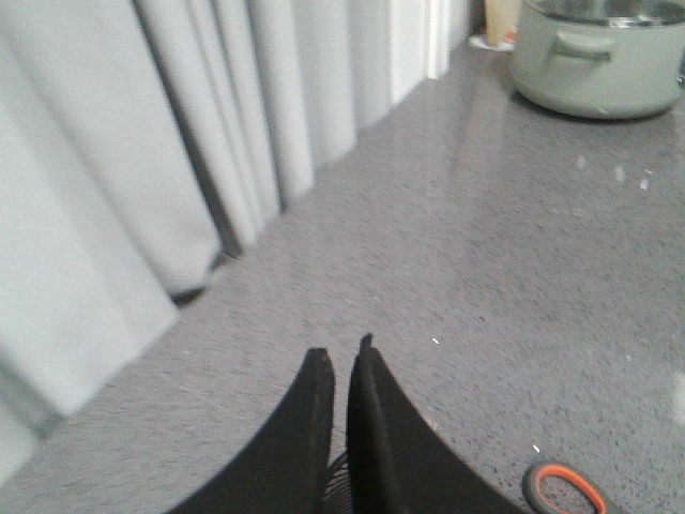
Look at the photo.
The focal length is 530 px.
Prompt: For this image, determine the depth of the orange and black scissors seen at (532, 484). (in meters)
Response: about 0.350 metres

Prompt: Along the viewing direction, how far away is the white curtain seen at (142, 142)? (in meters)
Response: about 0.451 metres

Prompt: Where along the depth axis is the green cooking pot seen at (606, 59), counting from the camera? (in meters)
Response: about 0.674 metres

